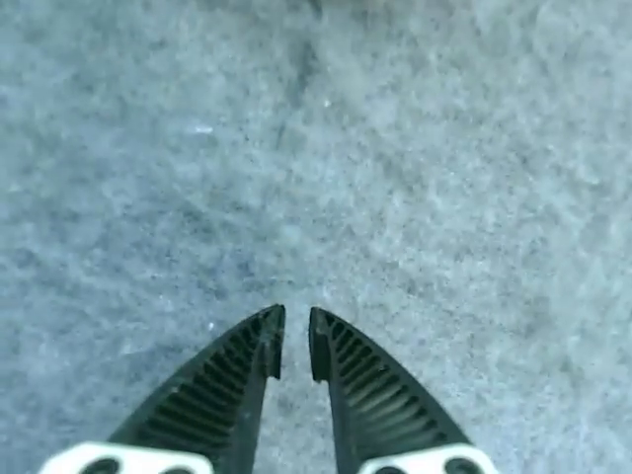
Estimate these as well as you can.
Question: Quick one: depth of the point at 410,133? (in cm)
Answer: 14.0

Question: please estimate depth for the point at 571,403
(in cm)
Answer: 14.4

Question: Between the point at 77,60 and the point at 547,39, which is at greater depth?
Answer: point at 547,39

